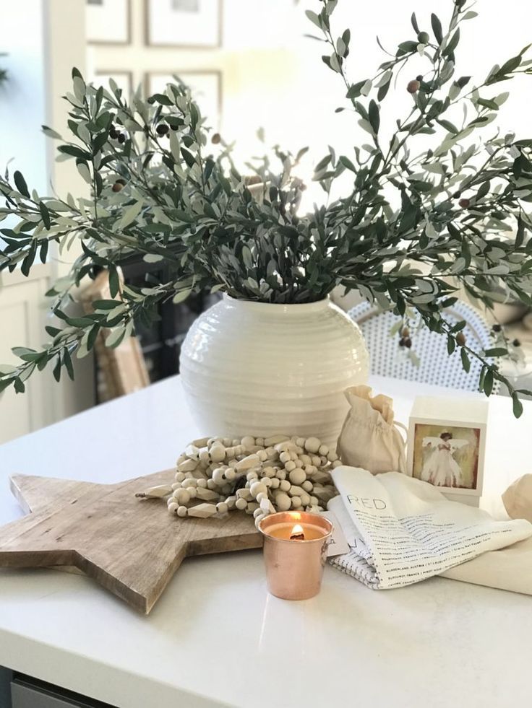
> Distance from the copper candle holder near [295, 553] to the muslin drawstring bag near [371, 434]? (Unit: centimeters)
Roughly 27 cm.
> Tell me the distance from the viewpoint to the point at [218, 348]. (Unit: centimeters)
Roughly 188 cm.
> how far apart the wooden bead garland near [250, 477] and the point at [425, 300]
(Unit: centimeters)
Roughly 31 cm.
> I need the actual distance from the point at [202, 354] to the point at [158, 557], not the on-screen one. (Unit: centimeters)
Roughly 34 cm.
